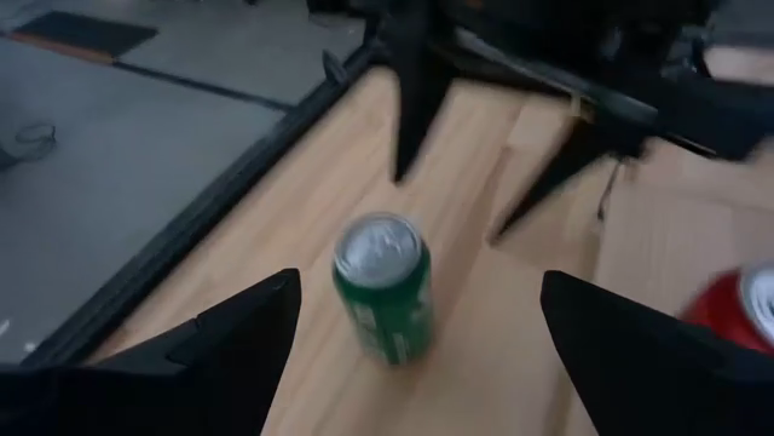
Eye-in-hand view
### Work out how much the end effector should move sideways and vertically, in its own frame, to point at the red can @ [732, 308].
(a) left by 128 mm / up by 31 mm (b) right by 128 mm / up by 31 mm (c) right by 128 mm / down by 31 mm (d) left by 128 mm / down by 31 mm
(c) right by 128 mm / down by 31 mm

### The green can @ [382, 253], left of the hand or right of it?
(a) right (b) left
(b) left

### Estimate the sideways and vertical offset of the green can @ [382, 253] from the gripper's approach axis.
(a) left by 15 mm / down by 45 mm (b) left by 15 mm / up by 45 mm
(a) left by 15 mm / down by 45 mm

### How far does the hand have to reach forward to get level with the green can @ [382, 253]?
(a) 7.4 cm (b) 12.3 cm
(b) 12.3 cm

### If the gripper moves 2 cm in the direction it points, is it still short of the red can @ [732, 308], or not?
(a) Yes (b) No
(a) Yes

